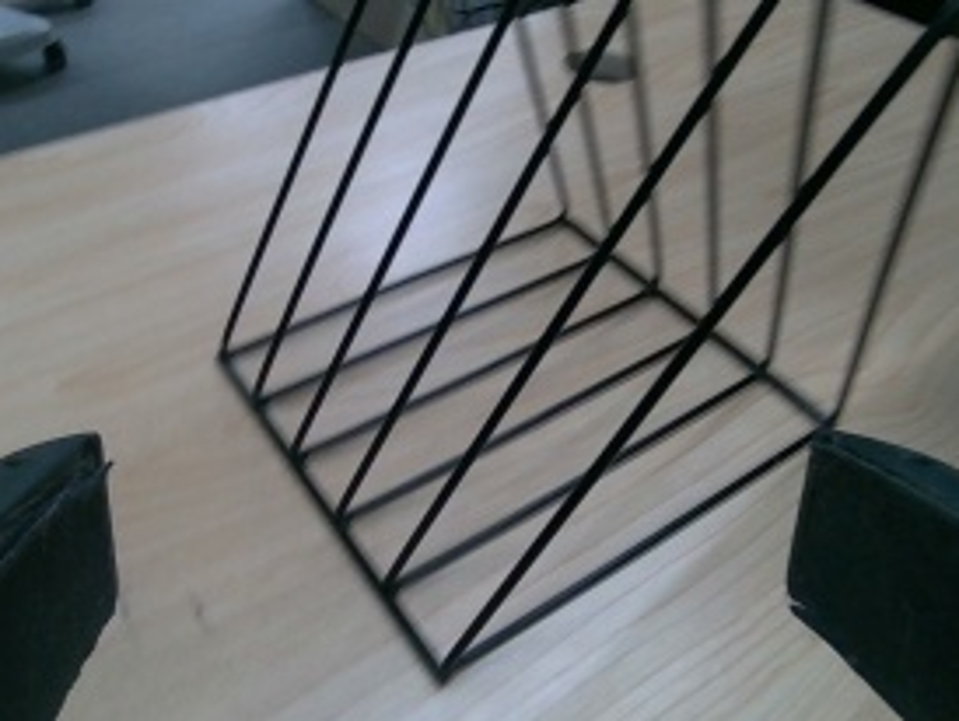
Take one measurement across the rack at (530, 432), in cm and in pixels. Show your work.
True span ≈ 27.8 cm
Edges: (280, 191), (848, 390)
Apparent span = √((848 - 280)² + (390 - 191)²) = 602 px
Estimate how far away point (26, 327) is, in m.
0.327
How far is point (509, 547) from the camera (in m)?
0.264
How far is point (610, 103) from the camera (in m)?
0.463
